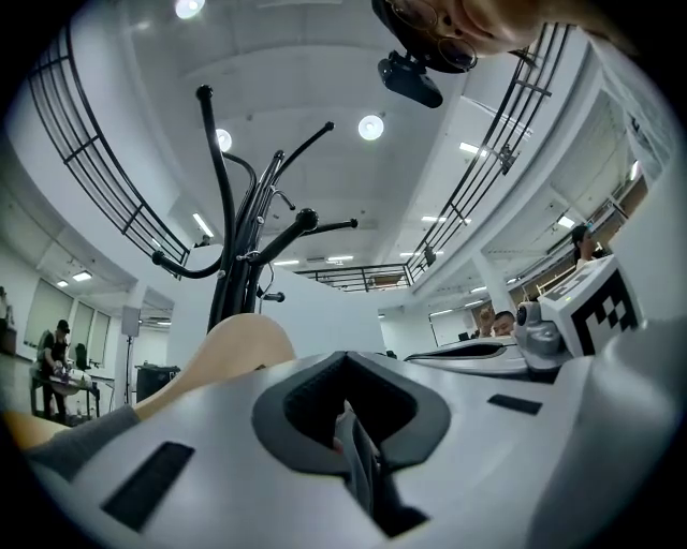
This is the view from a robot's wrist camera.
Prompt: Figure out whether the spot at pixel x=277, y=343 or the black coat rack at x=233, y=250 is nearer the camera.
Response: the spot at pixel x=277, y=343

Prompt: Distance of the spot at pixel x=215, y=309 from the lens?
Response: around 0.15 meters

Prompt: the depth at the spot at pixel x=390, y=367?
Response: around 0.08 meters

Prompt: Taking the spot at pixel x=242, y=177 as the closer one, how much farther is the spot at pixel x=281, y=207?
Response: around 1.35 meters

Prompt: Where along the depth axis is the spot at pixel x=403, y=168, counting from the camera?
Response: around 3.74 meters

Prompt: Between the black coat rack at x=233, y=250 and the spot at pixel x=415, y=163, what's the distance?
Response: around 4.86 meters

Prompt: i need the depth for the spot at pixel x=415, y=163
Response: around 3.55 meters

